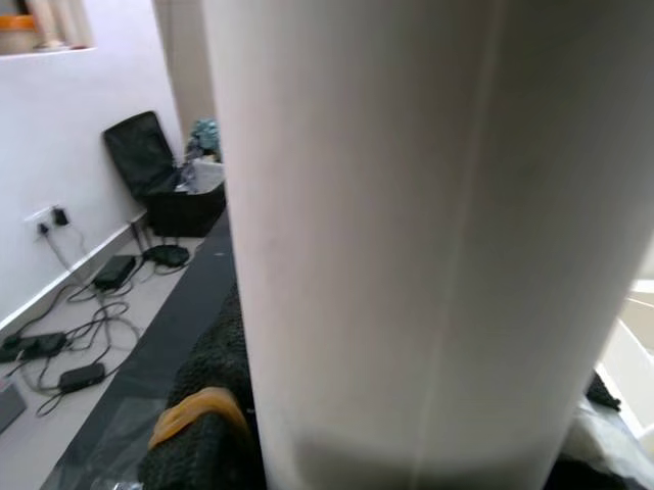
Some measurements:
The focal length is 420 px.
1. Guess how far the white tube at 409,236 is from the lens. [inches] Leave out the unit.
1.9
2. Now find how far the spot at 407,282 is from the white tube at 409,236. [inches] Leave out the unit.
0.2
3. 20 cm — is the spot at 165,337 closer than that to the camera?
No
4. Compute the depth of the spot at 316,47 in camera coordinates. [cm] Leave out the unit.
4.4
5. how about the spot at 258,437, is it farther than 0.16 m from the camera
No
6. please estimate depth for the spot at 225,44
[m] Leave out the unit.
0.049
